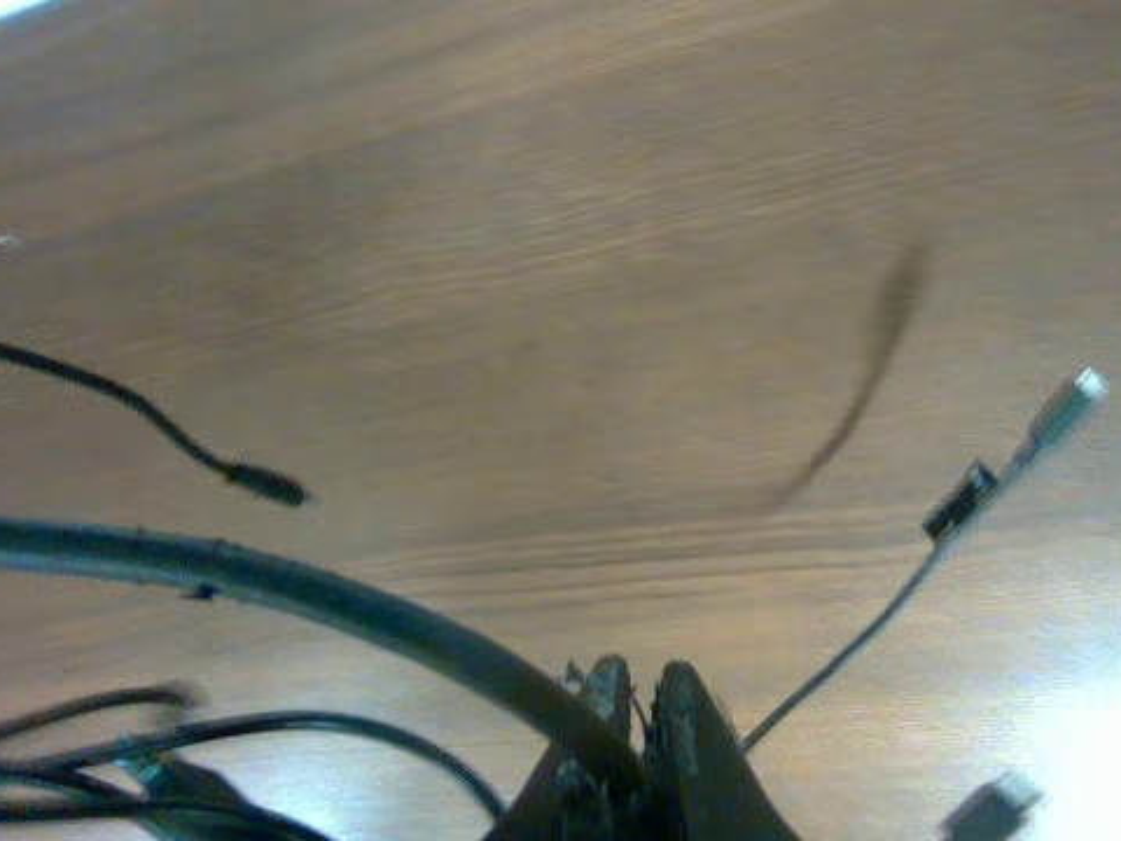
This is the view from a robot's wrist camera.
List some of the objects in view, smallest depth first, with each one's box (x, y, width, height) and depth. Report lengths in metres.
- black plastic connector: [922, 460, 75, 82]; 0.349 m
- black plastic connector: [224, 463, 84, 44]; 0.433 m
- black cable: [30, 710, 477, 110]; 0.441 m

